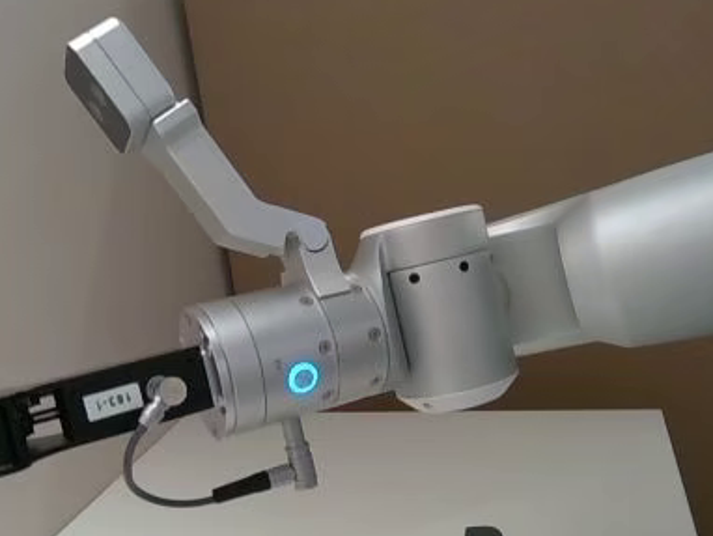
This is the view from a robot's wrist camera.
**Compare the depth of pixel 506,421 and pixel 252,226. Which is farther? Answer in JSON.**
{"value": "pixel 506,421"}

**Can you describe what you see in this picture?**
A silver robot arm with a bracket-mounted device and a black attachment on its end is in front of a brown and pale backdrop, with a white surface below.

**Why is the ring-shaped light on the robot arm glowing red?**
The ring-shaped light is actually glowing blue, not red.

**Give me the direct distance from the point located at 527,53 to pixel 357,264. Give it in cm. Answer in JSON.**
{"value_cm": 50}

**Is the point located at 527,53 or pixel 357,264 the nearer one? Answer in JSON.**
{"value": "pixel 357,264"}

